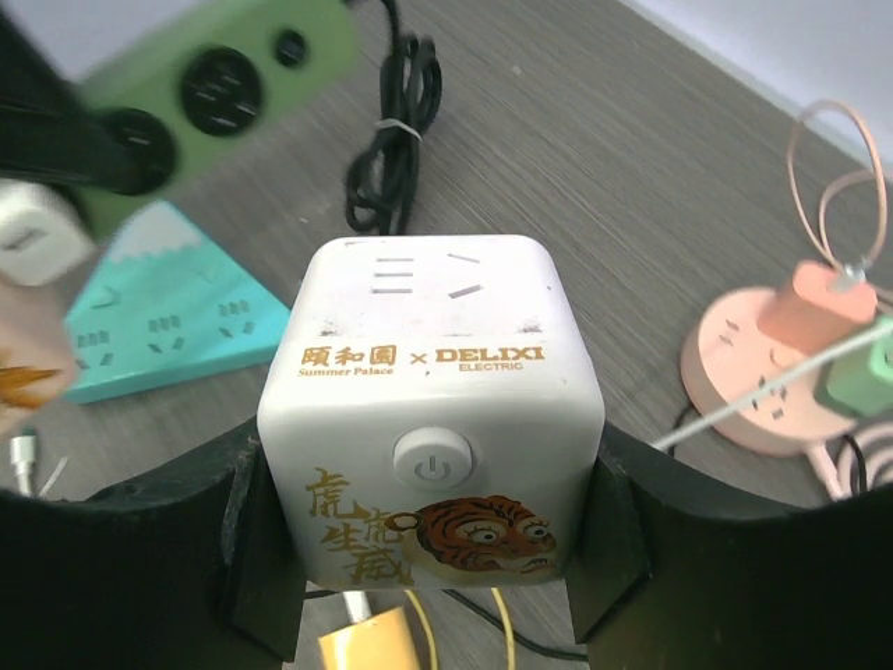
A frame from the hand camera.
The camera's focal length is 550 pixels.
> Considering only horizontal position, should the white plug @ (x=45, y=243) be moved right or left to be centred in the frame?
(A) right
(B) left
(A)
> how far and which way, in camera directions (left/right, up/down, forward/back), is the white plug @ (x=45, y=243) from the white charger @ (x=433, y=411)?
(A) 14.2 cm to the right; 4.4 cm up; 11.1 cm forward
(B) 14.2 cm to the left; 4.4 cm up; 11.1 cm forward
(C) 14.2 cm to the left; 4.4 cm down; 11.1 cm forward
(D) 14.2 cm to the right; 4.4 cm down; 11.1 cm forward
(B)
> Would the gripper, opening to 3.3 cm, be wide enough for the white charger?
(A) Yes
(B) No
(B)
